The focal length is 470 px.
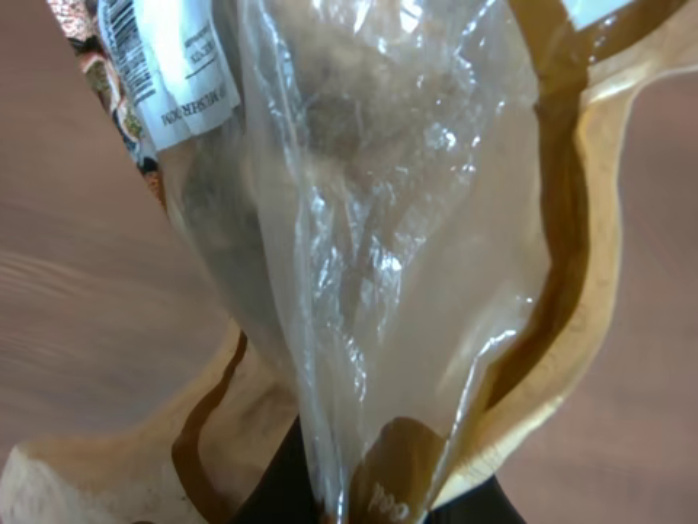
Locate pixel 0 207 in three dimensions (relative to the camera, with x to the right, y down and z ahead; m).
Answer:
(-0.306, -0.048, 0.415)

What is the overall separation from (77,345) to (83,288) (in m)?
0.05

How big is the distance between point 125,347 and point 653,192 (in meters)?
0.57

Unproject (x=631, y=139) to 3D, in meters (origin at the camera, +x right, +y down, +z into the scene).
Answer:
(0.315, -0.137, 0.518)

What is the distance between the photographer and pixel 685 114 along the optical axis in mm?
532

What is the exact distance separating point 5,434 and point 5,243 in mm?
163

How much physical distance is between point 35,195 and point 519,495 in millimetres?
537

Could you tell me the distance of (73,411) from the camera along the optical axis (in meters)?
0.41

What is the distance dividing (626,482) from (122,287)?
537mm

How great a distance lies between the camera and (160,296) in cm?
42.9

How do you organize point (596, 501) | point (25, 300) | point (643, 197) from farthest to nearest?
1. point (643, 197)
2. point (596, 501)
3. point (25, 300)

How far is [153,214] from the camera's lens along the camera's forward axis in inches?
17.08

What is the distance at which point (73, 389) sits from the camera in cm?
41.2

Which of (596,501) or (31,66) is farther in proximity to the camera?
(596,501)

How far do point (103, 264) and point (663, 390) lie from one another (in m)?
0.58

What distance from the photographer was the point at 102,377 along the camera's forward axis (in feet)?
1.36

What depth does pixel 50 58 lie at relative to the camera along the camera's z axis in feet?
1.42

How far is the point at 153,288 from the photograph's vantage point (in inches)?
16.88

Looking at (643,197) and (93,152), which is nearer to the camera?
(93,152)

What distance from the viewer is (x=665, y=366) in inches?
19.72

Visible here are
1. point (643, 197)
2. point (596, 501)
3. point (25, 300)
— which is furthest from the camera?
point (643, 197)

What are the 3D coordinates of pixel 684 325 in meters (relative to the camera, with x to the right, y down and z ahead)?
(0.368, 0.069, 0.509)
